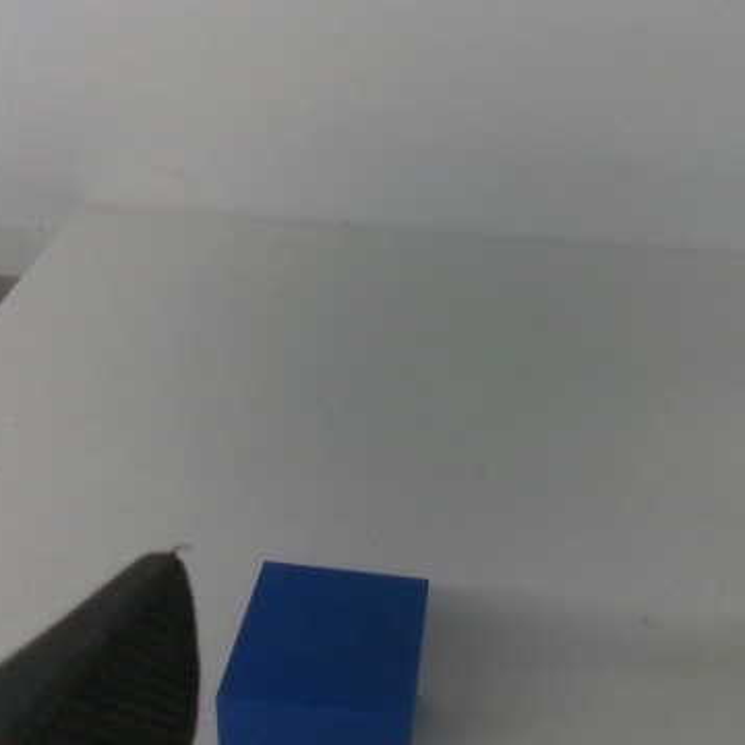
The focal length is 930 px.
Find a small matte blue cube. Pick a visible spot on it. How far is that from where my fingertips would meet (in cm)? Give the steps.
Where the fingertips would meet: pixel (488, 602), depth ≈ 11.9 cm
Small matte blue cube: pixel (328, 652), depth ≈ 25.7 cm
Forward = object depth - fingertip depth = 25.7 - 11.9 = 13.8 cm
Right of the fingertips ≈ -4.0 cm
Down from the fingertips ≈ 4.7 cm
Straight-line distance = sqrt(forward^2 + right^2 + down^2) = sqrt(13.8^2 + (-4.0)^2 + 4.7^2) = 15.1 cm
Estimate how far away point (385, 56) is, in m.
0.565
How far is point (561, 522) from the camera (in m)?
0.388
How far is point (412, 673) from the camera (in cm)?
25.5
